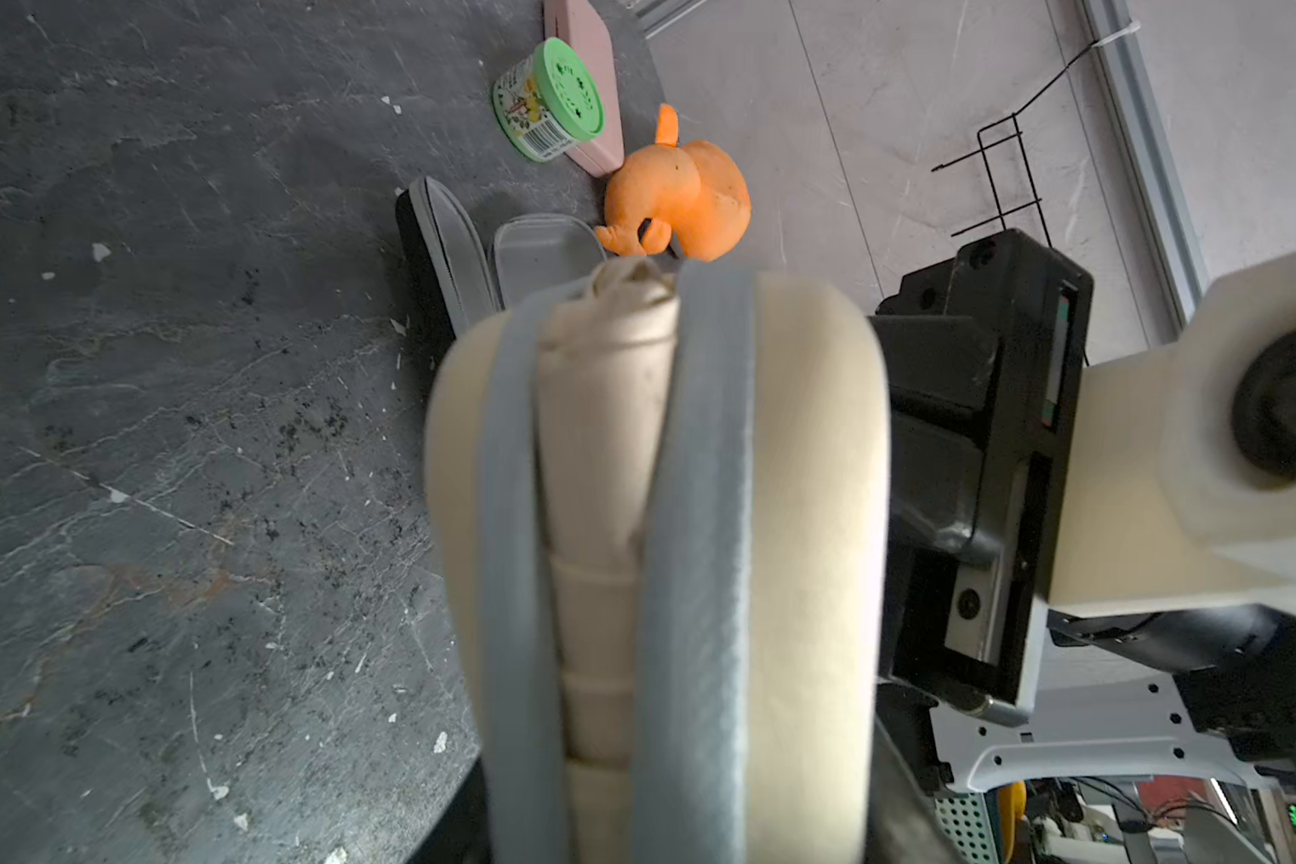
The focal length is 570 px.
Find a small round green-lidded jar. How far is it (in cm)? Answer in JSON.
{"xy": [544, 96], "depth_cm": 39.4}
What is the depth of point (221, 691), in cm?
19.1
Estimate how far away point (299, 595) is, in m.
0.220
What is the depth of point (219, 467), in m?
0.207
